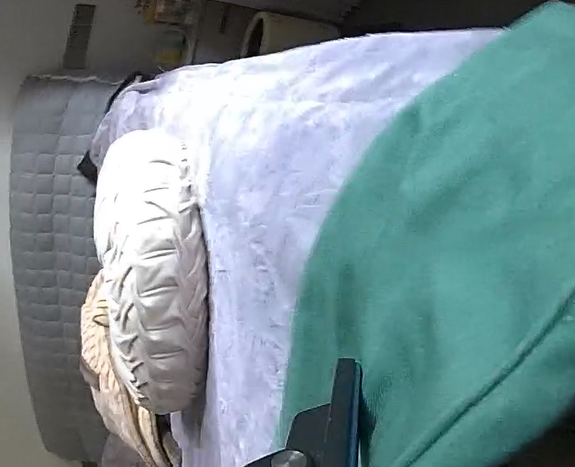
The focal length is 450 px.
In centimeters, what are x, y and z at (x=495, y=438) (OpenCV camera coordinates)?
(3.4, 3.5, 6.4)

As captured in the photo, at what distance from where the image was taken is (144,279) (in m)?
0.412

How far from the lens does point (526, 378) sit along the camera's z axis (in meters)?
0.064

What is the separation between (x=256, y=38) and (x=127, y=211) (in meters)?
1.179

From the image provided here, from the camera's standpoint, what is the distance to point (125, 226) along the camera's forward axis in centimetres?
44.4

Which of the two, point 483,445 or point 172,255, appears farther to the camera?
point 172,255

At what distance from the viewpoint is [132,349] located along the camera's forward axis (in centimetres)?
43.1

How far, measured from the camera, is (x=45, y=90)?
143.4 centimetres

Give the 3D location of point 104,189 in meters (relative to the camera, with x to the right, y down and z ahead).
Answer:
(-0.233, -0.056, 0.538)

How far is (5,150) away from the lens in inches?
59.58

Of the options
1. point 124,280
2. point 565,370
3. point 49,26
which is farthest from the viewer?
point 49,26

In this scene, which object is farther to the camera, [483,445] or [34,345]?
[34,345]

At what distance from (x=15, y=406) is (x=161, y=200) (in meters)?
1.921

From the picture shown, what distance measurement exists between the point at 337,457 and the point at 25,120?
1724 mm

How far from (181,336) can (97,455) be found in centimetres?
188.8

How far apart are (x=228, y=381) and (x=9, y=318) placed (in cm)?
174.4

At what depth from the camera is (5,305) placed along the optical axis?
5.404 feet

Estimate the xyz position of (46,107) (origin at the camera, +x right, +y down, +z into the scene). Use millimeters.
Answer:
(-888, -452, 1429)

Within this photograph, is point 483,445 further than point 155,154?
No

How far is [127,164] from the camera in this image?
0.510m

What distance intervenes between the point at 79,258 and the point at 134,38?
83.7cm

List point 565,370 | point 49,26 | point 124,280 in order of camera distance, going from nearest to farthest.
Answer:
point 565,370 → point 124,280 → point 49,26

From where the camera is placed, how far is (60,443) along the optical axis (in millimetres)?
1798
